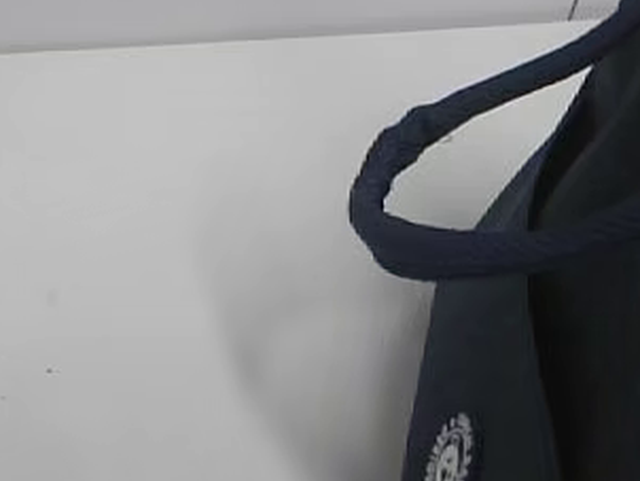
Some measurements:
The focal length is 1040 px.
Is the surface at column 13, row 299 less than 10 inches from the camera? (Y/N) N
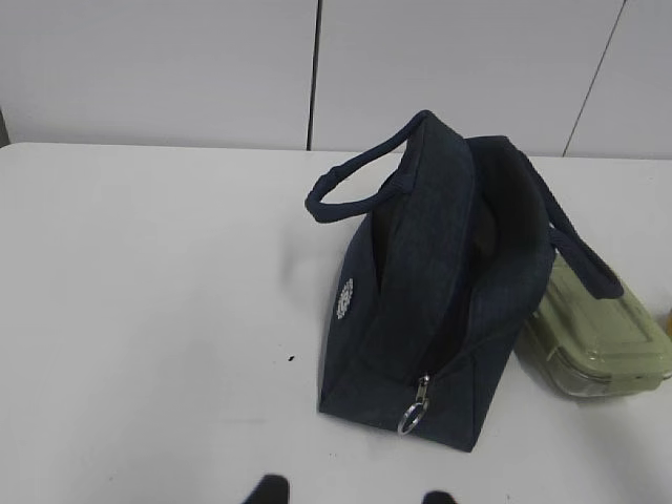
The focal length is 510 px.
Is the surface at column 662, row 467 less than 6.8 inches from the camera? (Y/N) N
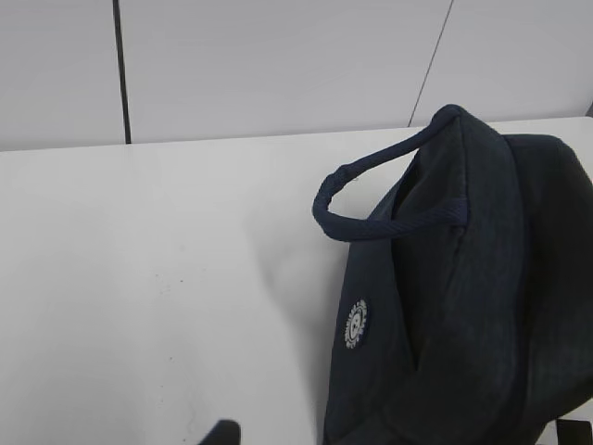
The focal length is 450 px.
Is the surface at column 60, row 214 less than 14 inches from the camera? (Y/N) N
